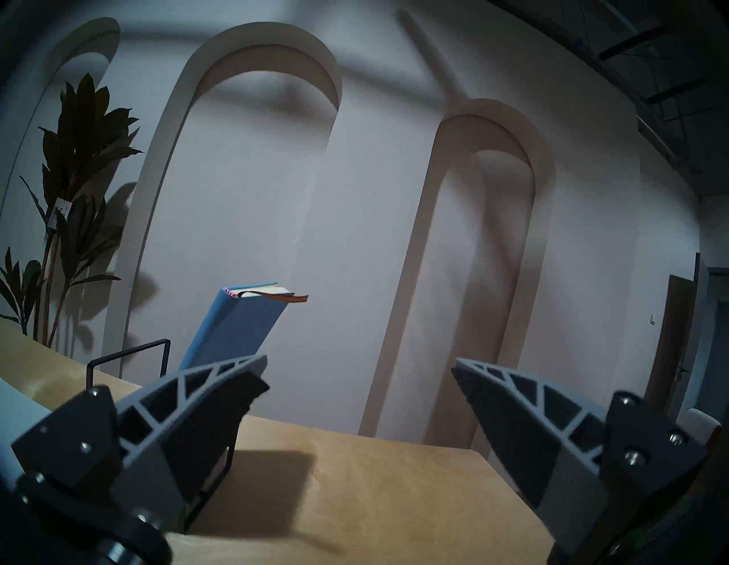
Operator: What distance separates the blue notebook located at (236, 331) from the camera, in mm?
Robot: 213 mm
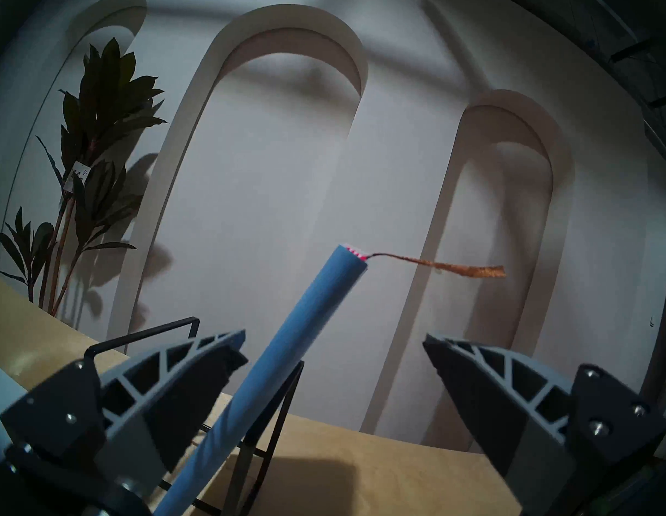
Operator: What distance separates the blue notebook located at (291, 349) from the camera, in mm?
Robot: 101 mm
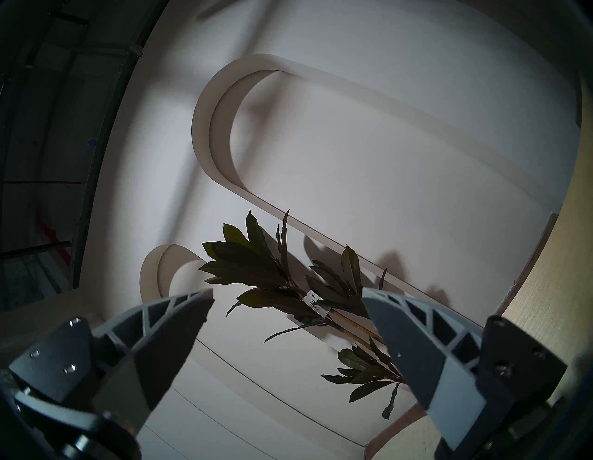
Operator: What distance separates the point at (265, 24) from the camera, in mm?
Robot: 1130 mm
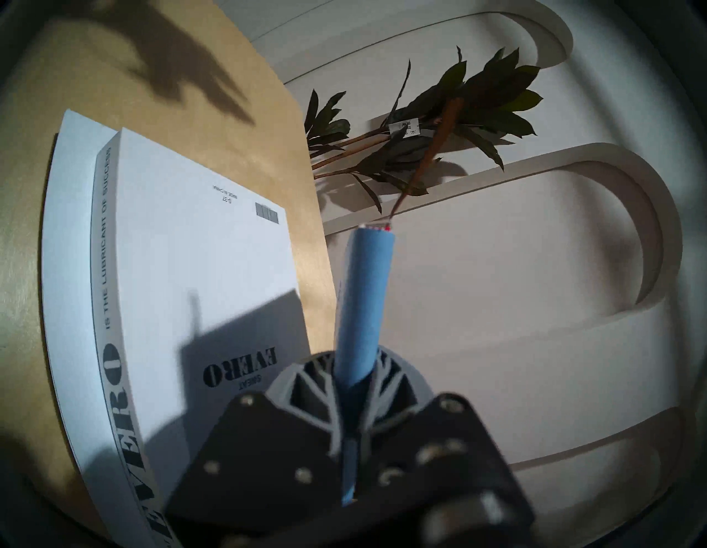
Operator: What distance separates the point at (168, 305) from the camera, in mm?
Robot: 125 mm
